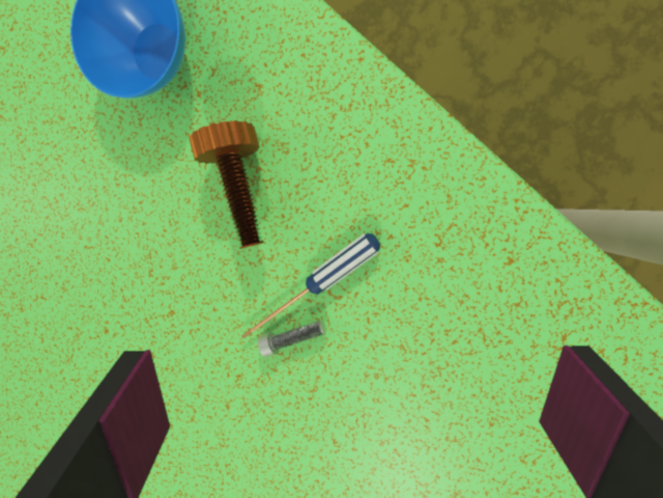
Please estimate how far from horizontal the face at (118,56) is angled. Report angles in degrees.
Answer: Approximately 48 deg.
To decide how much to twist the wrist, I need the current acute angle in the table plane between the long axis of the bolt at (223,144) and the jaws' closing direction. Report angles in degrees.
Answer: Approximately 76 deg.
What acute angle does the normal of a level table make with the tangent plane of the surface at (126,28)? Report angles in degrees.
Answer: Approximately 44 deg.
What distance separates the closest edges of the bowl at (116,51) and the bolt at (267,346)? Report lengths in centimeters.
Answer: Approximately 20.1 centimeters.
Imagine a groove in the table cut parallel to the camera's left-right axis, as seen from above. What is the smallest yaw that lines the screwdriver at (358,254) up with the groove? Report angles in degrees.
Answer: Approximately 37 deg.
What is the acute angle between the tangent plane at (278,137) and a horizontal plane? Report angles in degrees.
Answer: Approximately 0 deg.
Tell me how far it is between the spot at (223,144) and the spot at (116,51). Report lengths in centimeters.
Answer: Approximately 14.0 centimeters.
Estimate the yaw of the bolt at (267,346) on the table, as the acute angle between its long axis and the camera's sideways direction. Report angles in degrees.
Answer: Approximately 22 deg.
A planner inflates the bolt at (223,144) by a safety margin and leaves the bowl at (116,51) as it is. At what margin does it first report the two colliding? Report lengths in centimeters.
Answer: Approximately 4.3 centimeters.
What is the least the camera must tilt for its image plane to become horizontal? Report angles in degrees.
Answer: Approximately 14 deg.
